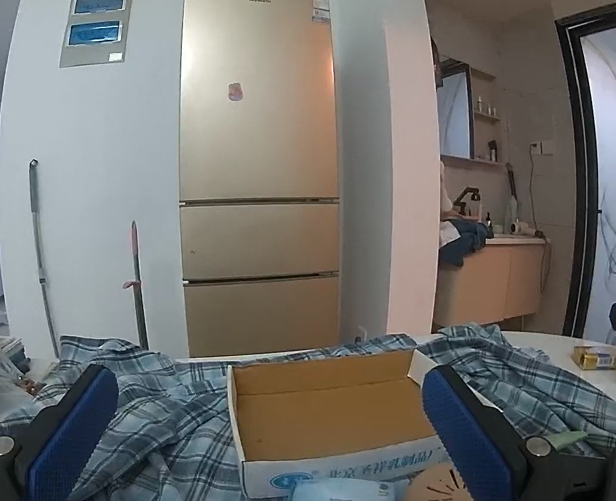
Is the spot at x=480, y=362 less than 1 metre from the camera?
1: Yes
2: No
1: Yes

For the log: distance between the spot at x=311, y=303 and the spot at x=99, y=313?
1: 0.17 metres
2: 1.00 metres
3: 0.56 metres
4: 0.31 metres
2: 1.00 metres

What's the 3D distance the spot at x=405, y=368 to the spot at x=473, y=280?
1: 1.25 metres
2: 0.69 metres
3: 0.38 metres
1: 1.25 metres

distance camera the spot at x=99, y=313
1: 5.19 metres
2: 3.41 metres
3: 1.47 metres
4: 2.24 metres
3: 1.47 metres

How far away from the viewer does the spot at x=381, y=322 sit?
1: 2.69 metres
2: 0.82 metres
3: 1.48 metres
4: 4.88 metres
3: 1.48 metres

